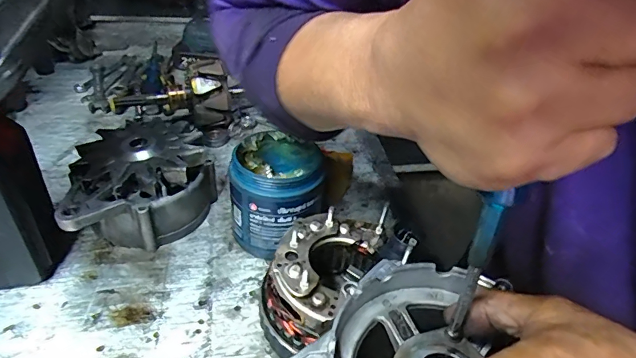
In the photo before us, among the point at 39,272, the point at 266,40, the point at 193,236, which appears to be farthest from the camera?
the point at 193,236

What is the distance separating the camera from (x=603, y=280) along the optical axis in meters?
0.243

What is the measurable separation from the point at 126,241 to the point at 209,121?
21.8 centimetres

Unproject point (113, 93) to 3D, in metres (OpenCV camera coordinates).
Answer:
(-0.322, -0.135, 0.680)

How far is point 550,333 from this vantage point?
0.186m

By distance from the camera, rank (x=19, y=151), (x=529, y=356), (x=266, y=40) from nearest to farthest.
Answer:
(x=529, y=356) → (x=266, y=40) → (x=19, y=151)

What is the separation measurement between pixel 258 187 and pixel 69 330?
196mm

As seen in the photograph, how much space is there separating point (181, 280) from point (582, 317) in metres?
0.330

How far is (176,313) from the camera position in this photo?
38.3 centimetres

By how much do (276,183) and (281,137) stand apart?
0.266 ft

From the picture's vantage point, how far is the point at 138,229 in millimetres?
425

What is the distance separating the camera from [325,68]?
23.3 centimetres

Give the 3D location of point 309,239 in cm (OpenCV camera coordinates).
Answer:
(-0.7, 4.9, 35.0)

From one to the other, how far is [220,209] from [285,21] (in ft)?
0.872

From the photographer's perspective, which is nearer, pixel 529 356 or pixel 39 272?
pixel 529 356

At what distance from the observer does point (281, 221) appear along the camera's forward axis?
0.404 m

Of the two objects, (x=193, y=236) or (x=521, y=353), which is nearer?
(x=521, y=353)

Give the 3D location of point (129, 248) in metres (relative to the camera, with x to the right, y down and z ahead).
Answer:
(-0.191, 0.070, 0.436)

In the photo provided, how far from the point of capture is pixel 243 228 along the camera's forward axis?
0.422 m

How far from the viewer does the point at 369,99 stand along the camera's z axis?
0.206m

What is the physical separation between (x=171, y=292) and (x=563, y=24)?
37.6cm

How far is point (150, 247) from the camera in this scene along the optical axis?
430 mm

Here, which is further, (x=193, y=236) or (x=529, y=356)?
(x=193, y=236)
